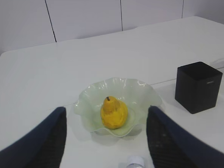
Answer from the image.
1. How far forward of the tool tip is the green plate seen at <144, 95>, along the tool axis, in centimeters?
About 35.2 centimeters.
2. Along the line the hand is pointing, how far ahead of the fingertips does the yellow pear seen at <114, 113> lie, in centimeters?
About 26.9 centimeters.
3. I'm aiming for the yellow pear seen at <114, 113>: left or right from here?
Right.
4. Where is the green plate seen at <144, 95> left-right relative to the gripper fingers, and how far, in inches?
Right 4.4 inches.
